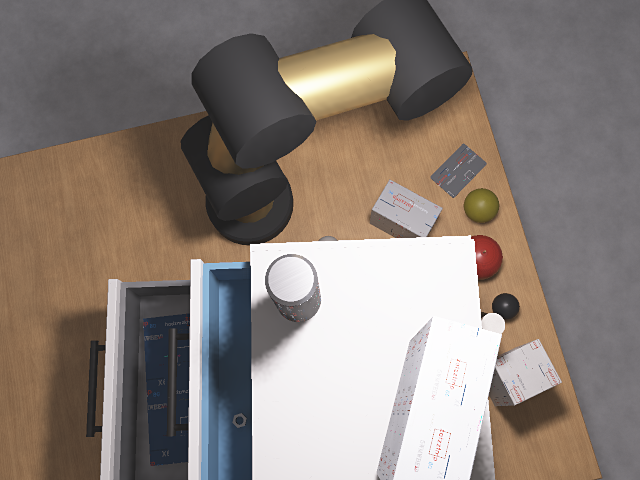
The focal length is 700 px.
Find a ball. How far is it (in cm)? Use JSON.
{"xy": [481, 205], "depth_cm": 111.2}
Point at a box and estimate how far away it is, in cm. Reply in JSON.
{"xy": [522, 374], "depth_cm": 97.3}
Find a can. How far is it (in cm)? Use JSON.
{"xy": [294, 287], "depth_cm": 69.0}
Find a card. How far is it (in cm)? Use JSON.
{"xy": [458, 170], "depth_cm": 118.4}
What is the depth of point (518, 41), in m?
1.93
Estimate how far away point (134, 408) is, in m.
0.98
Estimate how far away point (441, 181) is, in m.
1.18
